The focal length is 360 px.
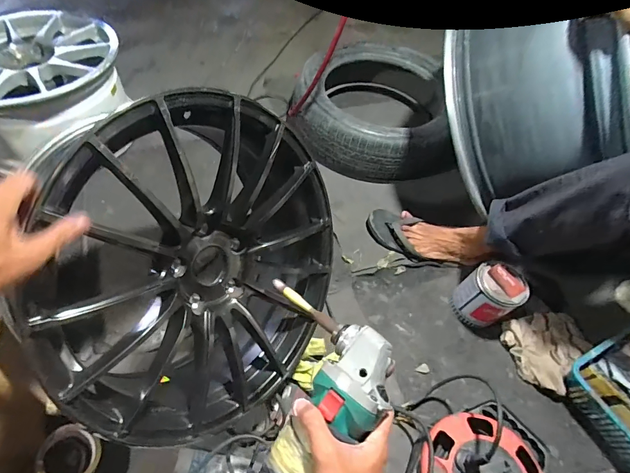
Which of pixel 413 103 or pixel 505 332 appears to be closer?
pixel 505 332

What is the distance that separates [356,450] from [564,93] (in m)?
0.68

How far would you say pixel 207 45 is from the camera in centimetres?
145.8

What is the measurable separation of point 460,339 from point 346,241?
1.123 ft

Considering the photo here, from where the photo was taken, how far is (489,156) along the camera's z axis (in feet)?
2.57

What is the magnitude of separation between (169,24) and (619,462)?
1951 millimetres

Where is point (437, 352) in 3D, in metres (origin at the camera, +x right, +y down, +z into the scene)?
(0.264, 0.254, 0.829)

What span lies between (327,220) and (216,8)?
1481 millimetres

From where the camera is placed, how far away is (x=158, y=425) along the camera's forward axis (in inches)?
19.20

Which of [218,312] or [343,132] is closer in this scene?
[218,312]

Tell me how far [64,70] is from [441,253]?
1.07 metres

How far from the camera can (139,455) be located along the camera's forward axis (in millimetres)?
637

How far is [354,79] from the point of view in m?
1.27

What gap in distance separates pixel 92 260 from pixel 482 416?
91.9cm

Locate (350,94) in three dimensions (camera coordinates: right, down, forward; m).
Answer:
(0.123, -0.511, 1.326)

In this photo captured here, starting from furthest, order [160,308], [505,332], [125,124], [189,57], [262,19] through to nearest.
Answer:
[262,19]
[189,57]
[505,332]
[160,308]
[125,124]

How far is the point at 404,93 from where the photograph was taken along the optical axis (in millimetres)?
1308

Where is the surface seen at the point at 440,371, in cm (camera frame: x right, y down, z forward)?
(26.6, 28.9, 81.4)

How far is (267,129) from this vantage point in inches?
21.92

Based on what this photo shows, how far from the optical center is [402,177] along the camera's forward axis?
1.20 m

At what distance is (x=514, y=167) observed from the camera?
76.5 cm

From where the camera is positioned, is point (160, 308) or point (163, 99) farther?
point (160, 308)

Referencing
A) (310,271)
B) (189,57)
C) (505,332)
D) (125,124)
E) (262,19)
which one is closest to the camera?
(125,124)
